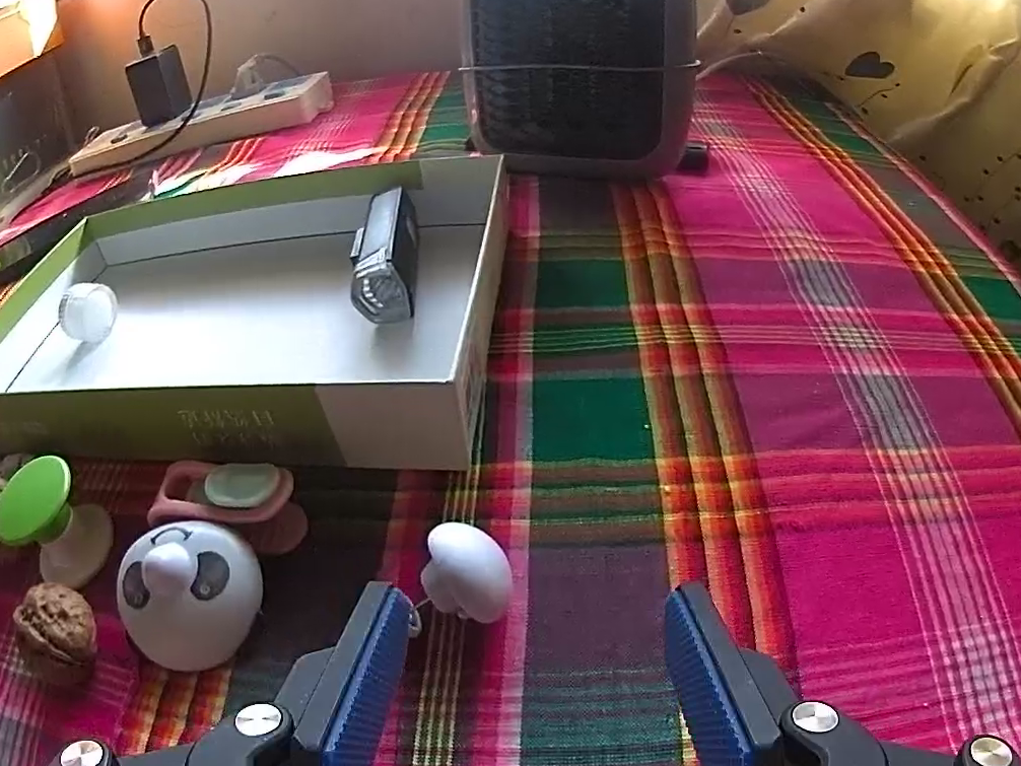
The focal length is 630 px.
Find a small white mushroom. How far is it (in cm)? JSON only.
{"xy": [470, 568], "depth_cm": 13.6}
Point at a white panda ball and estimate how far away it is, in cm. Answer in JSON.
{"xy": [190, 590], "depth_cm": 13.7}
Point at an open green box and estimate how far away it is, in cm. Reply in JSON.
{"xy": [209, 428], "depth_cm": 17.3}
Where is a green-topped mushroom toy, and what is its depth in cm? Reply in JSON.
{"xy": [36, 499], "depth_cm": 14.4}
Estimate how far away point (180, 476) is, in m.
0.16
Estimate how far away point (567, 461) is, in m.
0.18
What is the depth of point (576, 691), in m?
0.14
